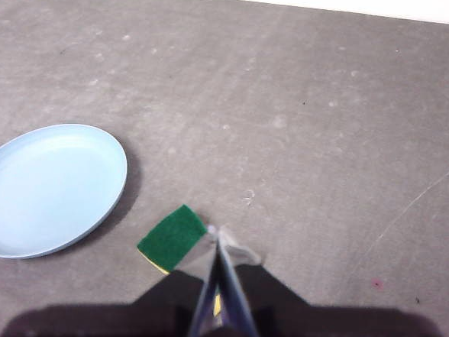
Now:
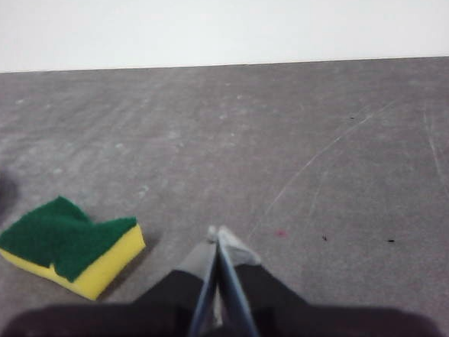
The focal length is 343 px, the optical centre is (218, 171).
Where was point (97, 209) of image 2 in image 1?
[210, 210]
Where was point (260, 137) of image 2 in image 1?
[370, 146]
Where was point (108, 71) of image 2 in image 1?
[210, 0]
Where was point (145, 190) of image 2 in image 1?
[252, 196]
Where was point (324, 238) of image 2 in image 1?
[417, 301]
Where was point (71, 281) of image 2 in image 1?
hidden
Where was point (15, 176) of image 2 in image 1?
[136, 150]
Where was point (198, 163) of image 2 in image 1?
[303, 170]
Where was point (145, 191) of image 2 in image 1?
[252, 197]
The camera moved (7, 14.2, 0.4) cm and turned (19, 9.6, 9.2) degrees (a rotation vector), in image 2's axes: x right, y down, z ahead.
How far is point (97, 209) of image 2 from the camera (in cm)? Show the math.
Match in image 1: (210, 210)
Lens distortion: small
Corrected for the turn = (210, 210) rotated by (-19, -9.6, -9.2) degrees = (165, 342)
Shift in y = 342 - 209 = 133 px
Pixels from centre = 342 - 171 = 171 px
Depth = (focal length * move down - pixels from centre * move ahead) / shift = (343 * 14.2 - 171 * 0.4) / 133 = (4870.6 - 68.4) / 133 = 4802.2 / 133 = 36.1 cm
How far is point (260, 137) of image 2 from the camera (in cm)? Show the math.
Match in image 1: (370, 146)
Lens distortion: small
Corrected for the turn = (370, 146) rotated by (-19, -9.6, -9.2) degrees = (311, 241)
Shift in y = 241 - 137 = 104 px
Pixels from centre = 241 - 171 = 70 px
Depth = (focal length * move down - pixels from centre * move ahead) / shift = (343 * 14.2 - 70 * 0.4) / 104 = (4870.6 - 28) / 104 = 4842.6 / 104 = 46.6 cm
